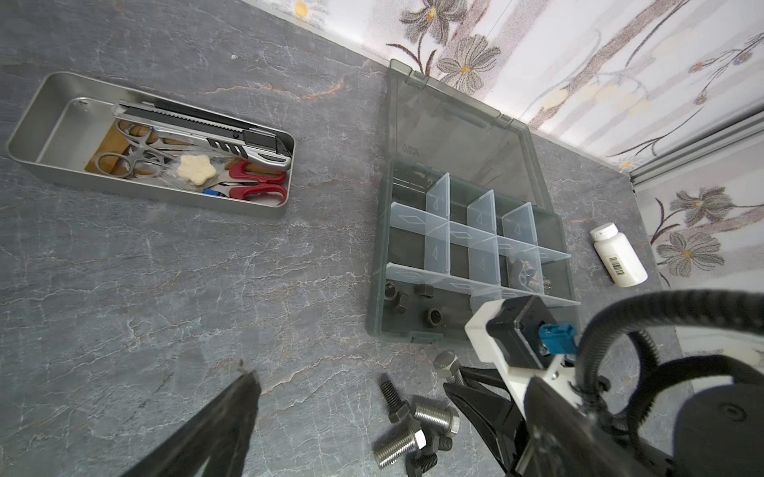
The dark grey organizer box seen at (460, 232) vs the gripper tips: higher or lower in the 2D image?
higher

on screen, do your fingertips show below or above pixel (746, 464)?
above

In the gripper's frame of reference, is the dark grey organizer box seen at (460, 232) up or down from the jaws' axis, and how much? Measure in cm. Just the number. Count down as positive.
6.1

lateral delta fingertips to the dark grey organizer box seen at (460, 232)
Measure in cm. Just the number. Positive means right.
9.0

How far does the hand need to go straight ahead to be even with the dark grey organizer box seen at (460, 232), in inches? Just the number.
9.5

